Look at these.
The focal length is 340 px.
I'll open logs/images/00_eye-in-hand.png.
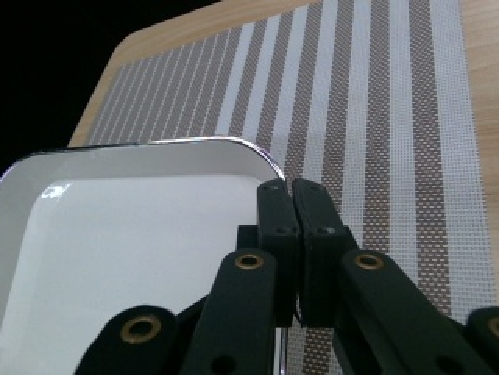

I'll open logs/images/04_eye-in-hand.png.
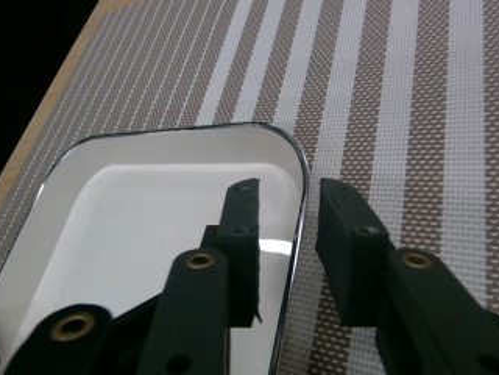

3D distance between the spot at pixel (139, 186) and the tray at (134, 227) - 1 inch.
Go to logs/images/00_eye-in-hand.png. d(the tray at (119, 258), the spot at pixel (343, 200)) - 5 inches.
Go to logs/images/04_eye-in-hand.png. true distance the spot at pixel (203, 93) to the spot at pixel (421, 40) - 4 inches.
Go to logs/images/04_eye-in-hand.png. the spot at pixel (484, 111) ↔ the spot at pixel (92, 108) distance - 9 inches.
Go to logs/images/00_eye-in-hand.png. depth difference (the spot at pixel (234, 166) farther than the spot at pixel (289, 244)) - 3 inches.
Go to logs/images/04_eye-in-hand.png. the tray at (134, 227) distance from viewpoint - 7 inches.
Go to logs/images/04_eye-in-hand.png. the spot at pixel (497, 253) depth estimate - 4 inches.
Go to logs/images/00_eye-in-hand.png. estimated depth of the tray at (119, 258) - 7 inches.
